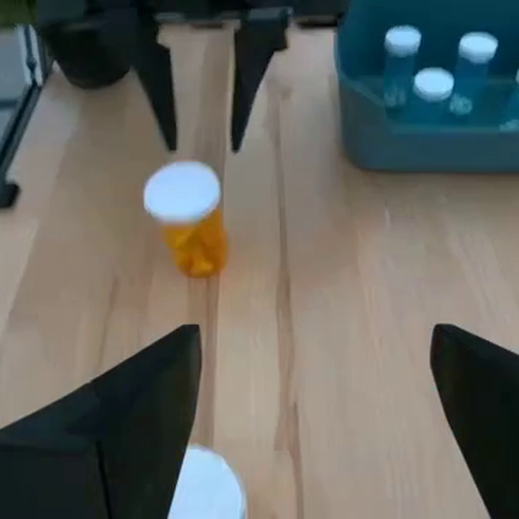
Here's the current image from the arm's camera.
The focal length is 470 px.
- Is a left pan the correct fix for the white-capped bottle at pixel <404, 36> being off-centre?
a) yes b) no
- b
- Which direction would be a mistaken instruction for sliding from the white-capped bottle at pixel <404, 36> over to the white cap at pixel <183, 186> in this image, left or right?
a) left b) right
- b
